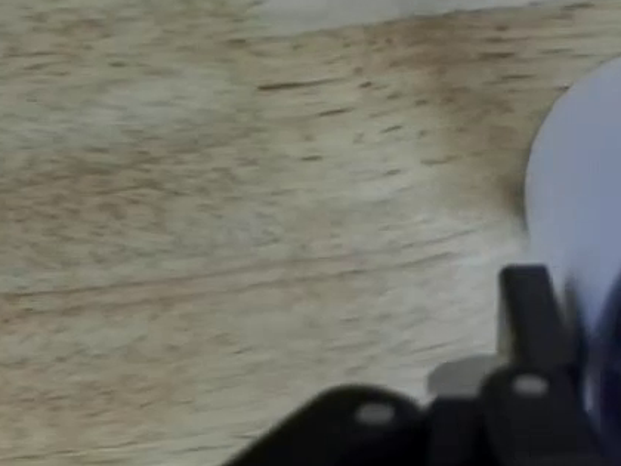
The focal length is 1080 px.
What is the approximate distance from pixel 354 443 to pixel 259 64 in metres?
0.165

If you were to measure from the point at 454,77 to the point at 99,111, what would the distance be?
8.7 cm

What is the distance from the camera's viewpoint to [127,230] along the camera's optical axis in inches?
11.05

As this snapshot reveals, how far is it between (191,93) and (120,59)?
0.019m

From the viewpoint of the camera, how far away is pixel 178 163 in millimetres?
275

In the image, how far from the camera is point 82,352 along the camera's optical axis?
0.957ft

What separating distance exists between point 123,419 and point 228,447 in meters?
0.029

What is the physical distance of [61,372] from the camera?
0.294 meters

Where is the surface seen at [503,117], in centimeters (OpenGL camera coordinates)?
(4.8, 2.9, -26.5)

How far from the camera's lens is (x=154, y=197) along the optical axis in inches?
10.94

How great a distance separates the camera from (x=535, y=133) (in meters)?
0.265

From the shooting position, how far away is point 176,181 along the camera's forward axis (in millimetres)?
276

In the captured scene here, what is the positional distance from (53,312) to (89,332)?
1.0 centimetres

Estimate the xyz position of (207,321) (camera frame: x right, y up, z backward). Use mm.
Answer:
(-26, -23, -287)

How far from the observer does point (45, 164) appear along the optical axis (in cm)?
27.7

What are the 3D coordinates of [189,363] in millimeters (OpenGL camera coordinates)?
(-31, -34, -290)

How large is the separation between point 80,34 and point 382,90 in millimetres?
74

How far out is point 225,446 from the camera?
0.975 ft
